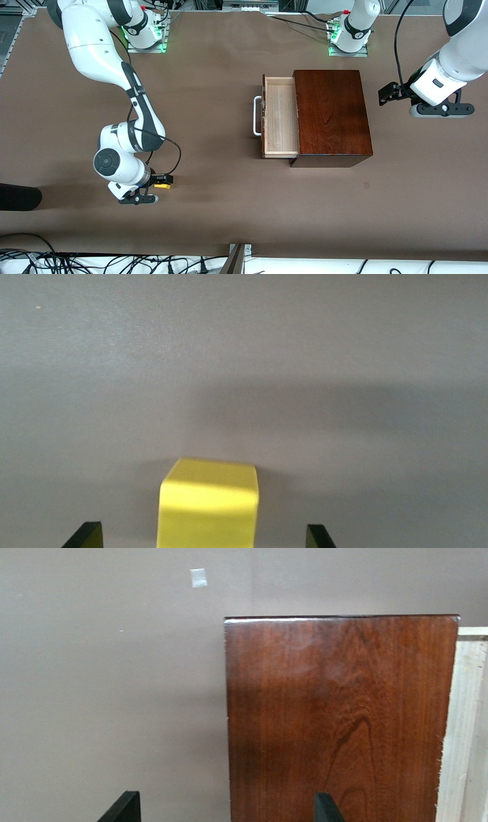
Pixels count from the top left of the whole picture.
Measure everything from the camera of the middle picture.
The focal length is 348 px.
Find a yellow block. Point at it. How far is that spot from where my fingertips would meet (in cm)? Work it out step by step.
Where the fingertips would meet: pixel (207, 533), depth ≈ 16.4 cm
Yellow block: pixel (208, 520), depth ≈ 16.9 cm
Ahead = object depth − fingertip depth = 16.9 − 16.4 = 0.5 cm
Right of the fingertips ≈ 0.0 cm
Down from the fingertips ≈ -0.4 cm
Distance = √(ahead² + right² + down²) = √(0.5² + 0.0² + (-0.4)²) = 0.6 cm
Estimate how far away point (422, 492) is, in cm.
21.9
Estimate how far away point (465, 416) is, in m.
0.21
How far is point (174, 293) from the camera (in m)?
0.21
